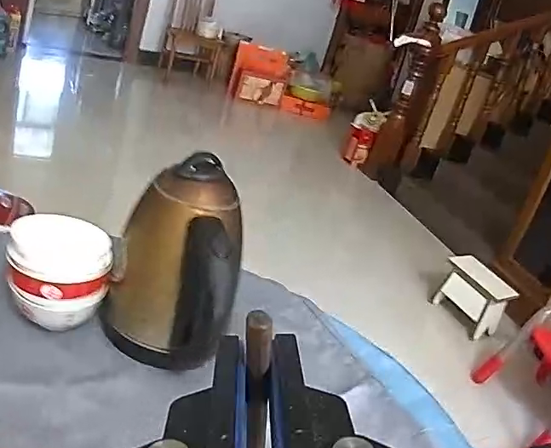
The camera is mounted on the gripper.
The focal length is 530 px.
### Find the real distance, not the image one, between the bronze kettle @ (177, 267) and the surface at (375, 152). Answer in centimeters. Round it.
306 cm

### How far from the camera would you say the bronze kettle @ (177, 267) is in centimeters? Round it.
52 cm

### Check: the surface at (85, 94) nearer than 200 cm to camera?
No

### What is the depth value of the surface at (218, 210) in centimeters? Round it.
53 cm

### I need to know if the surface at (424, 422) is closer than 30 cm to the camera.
No

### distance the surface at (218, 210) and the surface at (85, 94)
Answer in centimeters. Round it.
316 cm

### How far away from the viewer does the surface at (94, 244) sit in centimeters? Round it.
55 cm

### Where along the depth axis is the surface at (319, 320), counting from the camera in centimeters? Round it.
75 cm

